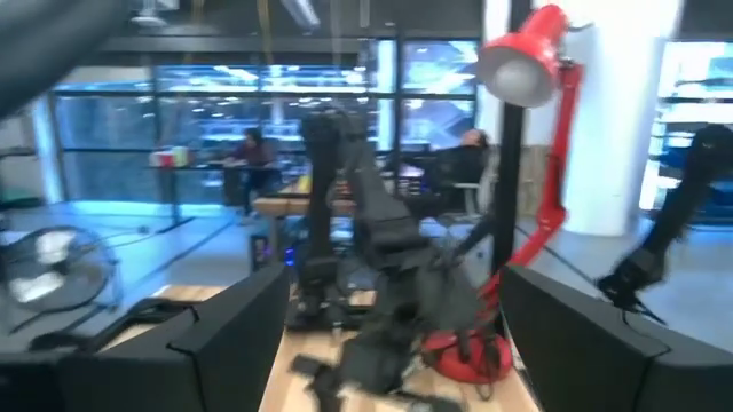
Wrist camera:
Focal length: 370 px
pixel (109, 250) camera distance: 2.66 m
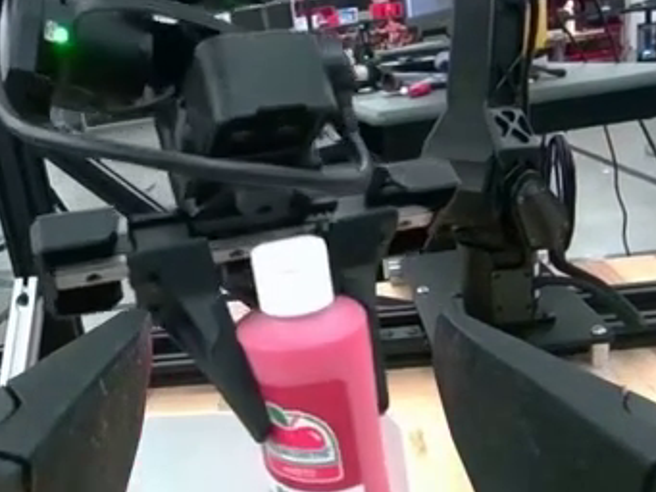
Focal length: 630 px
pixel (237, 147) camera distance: 0.23 m
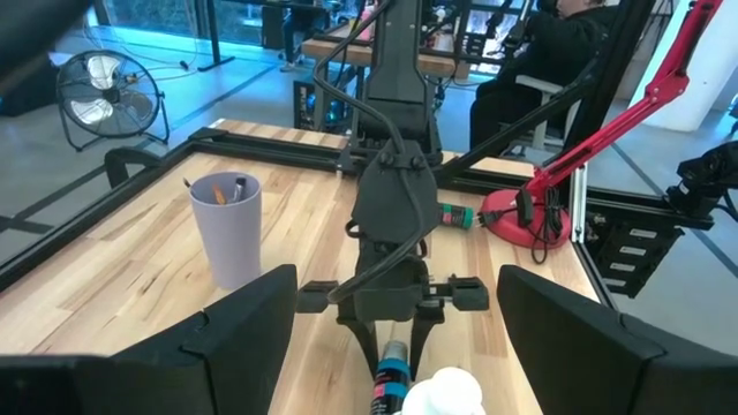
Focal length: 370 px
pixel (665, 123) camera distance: 3.80 m
